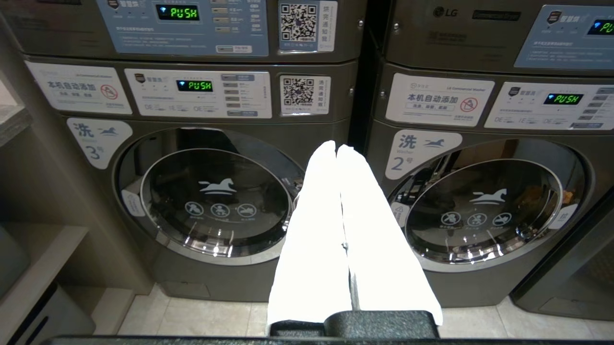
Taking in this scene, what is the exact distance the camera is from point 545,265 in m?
1.121

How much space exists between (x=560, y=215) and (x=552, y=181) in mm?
150

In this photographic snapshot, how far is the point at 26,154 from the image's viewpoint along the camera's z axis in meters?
0.796

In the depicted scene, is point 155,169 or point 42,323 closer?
point 155,169

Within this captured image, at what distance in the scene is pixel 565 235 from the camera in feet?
3.301

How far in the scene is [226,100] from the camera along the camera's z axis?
2.122ft

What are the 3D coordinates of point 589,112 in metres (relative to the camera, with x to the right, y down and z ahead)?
(0.587, -0.131, 0.650)

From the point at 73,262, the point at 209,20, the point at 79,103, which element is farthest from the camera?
the point at 73,262

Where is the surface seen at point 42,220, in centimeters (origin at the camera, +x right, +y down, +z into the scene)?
(-83.1, 13.9, 98.6)

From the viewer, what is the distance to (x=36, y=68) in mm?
622

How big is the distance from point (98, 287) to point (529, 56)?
5.127ft

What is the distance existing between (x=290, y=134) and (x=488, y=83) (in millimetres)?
413

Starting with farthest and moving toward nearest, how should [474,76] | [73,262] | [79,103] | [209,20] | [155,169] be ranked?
[73,262], [155,169], [79,103], [474,76], [209,20]

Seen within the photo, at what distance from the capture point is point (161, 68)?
1.968 ft

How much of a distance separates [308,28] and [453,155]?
0.442 m

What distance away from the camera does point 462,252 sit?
3.326 ft

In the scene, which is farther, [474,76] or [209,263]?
[209,263]

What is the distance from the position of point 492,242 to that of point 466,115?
0.535 meters

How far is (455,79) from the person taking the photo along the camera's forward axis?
60.8 centimetres

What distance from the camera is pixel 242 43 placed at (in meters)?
0.569

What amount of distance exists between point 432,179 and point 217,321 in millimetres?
975

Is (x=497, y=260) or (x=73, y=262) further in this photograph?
(x=73, y=262)

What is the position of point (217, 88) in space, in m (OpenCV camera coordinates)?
(-0.179, -0.174, 0.629)
